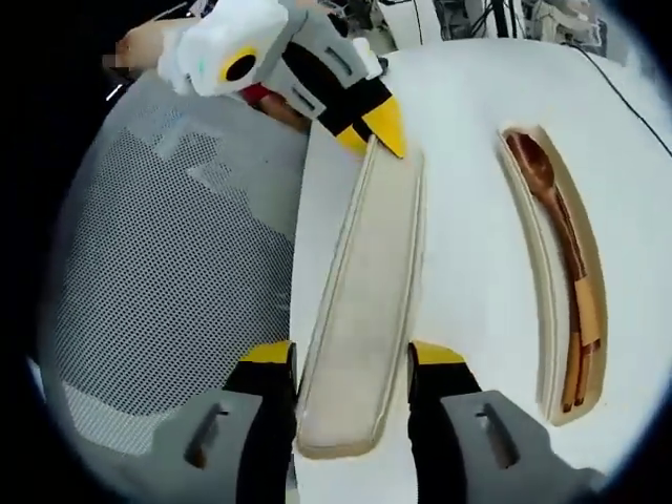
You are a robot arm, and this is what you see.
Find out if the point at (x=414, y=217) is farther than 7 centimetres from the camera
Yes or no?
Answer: Yes
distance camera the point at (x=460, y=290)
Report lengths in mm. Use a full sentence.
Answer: From the viewpoint of this photo, the point at (x=460, y=290) is 138 millimetres away.
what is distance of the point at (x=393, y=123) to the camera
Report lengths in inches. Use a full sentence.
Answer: Measured from the camera, the point at (x=393, y=123) is 5.4 inches away.
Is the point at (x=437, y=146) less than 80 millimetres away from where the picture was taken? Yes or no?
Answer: No
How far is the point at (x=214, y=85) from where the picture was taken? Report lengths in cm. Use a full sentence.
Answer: The point at (x=214, y=85) appears at a camera distance of 8.9 centimetres.
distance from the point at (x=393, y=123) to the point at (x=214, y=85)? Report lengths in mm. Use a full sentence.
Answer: The point at (x=393, y=123) and the point at (x=214, y=85) are 123 millimetres apart.
